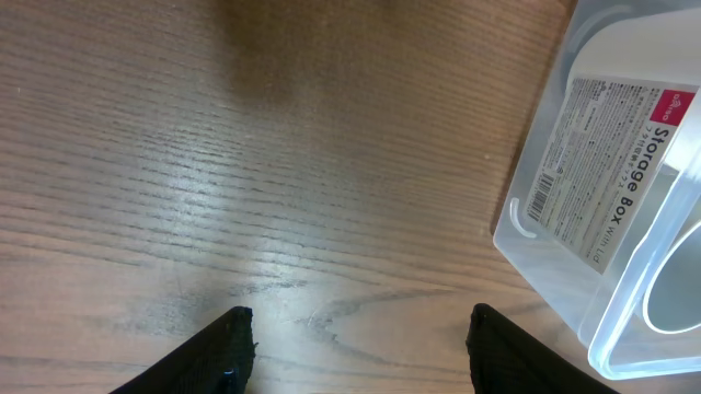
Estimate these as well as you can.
Question: Please estimate the fingertips' distance from the container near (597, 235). A rough figure will do. Reply in plain English.
Answer: The straight-line distance between the gripper tips and the container is 11 centimetres.

